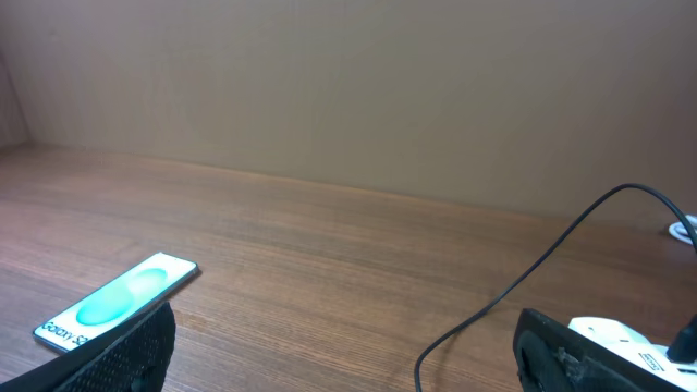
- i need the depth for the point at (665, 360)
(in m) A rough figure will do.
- Somewhere near 0.18 meters.
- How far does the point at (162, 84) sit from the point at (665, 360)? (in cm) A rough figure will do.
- It's about 80 centimeters.
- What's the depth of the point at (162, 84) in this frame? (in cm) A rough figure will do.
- Its depth is about 70 centimeters.
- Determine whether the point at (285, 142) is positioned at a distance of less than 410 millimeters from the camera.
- No.
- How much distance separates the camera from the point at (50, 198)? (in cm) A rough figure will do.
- Close to 58 centimeters.
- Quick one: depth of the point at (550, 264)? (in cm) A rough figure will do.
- I'd say 44 centimeters.
